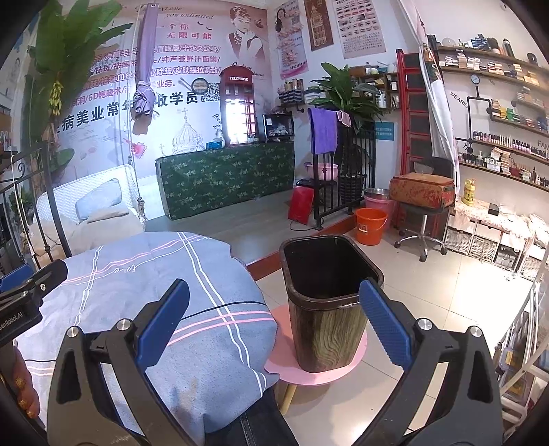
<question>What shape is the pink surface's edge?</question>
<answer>The pink surface has a rounded edge.</answer>
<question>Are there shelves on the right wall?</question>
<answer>Yes, several</answer>
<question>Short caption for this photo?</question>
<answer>Gripper in a cluttered salon-like room</answer>
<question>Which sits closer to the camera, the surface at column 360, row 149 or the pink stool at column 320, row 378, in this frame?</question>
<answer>pink stool at column 320, row 378</answer>
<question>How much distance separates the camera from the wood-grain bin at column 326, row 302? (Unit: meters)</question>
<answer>0.35</answer>
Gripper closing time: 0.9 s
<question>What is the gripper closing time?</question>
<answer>0.9 s</answer>
